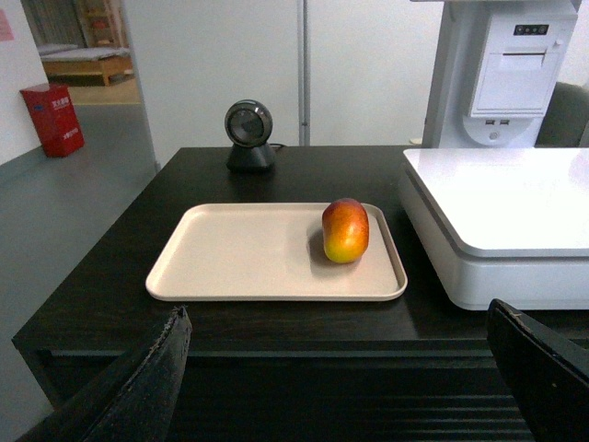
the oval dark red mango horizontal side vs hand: right
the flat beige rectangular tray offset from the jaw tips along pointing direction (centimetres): 31.3
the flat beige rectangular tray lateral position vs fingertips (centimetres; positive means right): -9.0
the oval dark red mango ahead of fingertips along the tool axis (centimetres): 30.8
